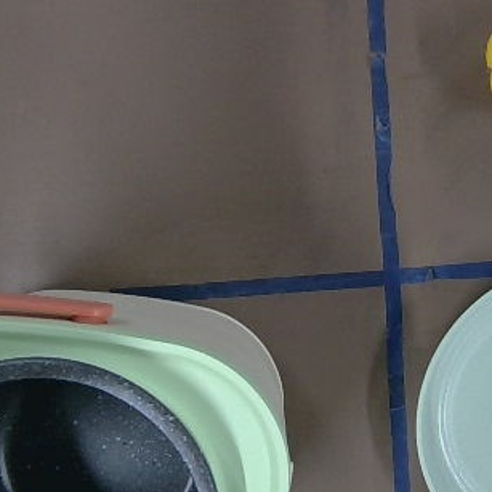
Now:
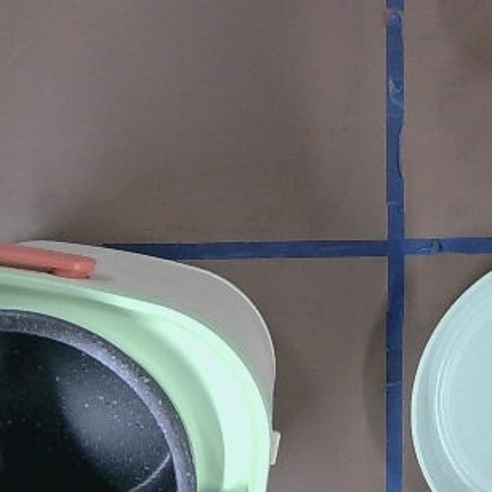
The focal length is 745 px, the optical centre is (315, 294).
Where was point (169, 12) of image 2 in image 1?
[163, 65]
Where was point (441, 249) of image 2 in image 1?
[435, 276]
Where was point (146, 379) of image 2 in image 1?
[170, 416]
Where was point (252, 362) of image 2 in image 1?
[266, 394]
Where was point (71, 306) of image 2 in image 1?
[94, 351]
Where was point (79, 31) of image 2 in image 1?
[78, 88]
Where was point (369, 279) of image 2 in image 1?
[368, 309]
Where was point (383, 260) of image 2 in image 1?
[380, 289]
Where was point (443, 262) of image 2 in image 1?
[437, 288]
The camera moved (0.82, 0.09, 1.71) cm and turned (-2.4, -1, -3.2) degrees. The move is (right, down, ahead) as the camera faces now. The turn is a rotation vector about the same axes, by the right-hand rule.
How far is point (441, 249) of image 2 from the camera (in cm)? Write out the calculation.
Same point in image 1: (435, 276)
Lens distortion: small
Without the rotation = (435, 276) rotated by (2.4, 1, 3.2) degrees = (450, 252)
Parallax in x = 450 - 441 = 9 px, too small to triangulate
Depth ≈ 44.7 cm
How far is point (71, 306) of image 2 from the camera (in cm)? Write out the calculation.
Same point in image 1: (94, 351)
Lens distortion: small
Without the rotation = (94, 351) rotated by (2.4, 1, 3.2) degrees = (107, 308)
Parallax in x = 107 - 71 = 36 px
Pixels from centre = 107 - 315 = -208 px
Depth = (focal length × move right - pixels from centre × move ahead) / parallax = (745 × 0.82 - (-208) × 1.71) / 36 = (610.9 - (-355.68)) / 36 = 966.58 / 36 = 26.8 cm
